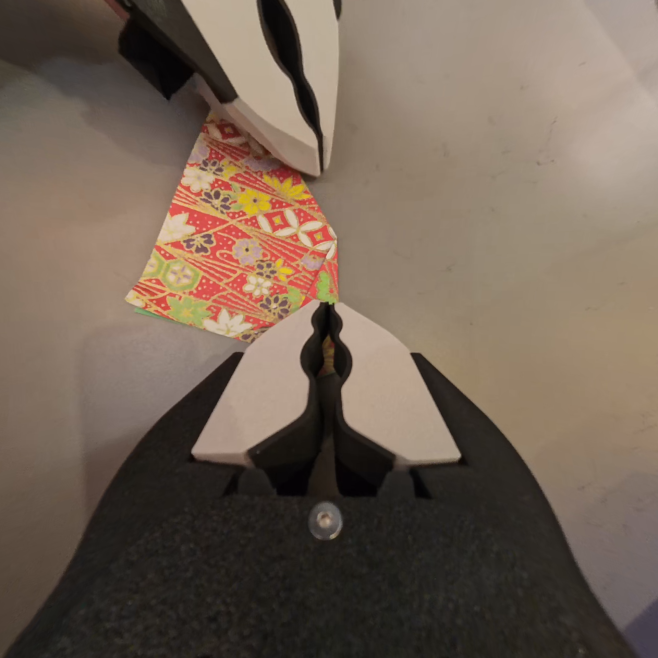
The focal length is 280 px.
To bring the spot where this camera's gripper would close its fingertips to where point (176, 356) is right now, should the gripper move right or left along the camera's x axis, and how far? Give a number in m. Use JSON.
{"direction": "left", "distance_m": 0.073}

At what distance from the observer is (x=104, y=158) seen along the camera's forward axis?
14.4 cm

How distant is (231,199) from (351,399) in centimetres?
12.8

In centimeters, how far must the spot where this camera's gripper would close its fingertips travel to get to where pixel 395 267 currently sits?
4.6

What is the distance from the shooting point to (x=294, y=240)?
14.9 cm

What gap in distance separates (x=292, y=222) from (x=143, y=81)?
115mm

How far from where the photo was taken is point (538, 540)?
51 millimetres

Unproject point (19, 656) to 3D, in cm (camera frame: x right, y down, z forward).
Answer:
(-4.3, 4.5, 3.8)

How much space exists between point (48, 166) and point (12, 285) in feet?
0.21

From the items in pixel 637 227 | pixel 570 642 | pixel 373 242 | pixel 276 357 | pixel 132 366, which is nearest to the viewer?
pixel 570 642

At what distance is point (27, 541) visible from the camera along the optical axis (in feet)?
0.37

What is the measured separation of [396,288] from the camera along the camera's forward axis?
15.2 cm

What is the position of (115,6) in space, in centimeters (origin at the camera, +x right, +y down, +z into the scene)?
(-8.5, -12.9, 11.1)

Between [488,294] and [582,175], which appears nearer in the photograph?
[488,294]

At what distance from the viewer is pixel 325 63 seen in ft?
0.40

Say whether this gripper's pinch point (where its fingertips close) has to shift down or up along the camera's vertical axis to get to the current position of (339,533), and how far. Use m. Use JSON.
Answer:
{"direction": "down", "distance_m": 0.046}

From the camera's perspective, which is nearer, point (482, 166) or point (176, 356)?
point (176, 356)

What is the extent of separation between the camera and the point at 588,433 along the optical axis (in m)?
0.15

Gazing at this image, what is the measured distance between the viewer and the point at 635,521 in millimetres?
146

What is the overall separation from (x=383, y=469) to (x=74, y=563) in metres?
0.06

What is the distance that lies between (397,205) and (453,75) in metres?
0.10

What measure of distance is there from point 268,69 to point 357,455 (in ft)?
0.47

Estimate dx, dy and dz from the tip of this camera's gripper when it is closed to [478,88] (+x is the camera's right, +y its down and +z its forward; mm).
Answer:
(99, -147, 38)

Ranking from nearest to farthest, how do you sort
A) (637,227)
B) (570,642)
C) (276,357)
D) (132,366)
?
(570,642)
(276,357)
(132,366)
(637,227)

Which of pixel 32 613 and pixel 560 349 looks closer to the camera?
pixel 32 613

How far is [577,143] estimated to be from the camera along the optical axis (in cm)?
18.3

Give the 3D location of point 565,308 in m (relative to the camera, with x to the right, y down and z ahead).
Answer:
(0.139, -0.012, 0.162)
